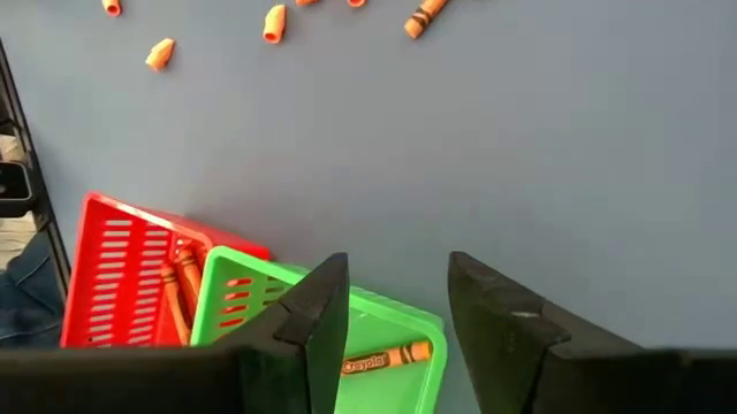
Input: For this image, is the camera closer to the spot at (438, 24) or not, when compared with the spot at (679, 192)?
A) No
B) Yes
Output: A) No
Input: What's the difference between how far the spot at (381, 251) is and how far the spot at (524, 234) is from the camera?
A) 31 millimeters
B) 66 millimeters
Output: A) 31 millimeters
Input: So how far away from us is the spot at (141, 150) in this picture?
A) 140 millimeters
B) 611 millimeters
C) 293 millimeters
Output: C) 293 millimeters
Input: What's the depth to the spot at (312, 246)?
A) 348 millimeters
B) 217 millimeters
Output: B) 217 millimeters
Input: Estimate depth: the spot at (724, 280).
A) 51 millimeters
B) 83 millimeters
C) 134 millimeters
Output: C) 134 millimeters
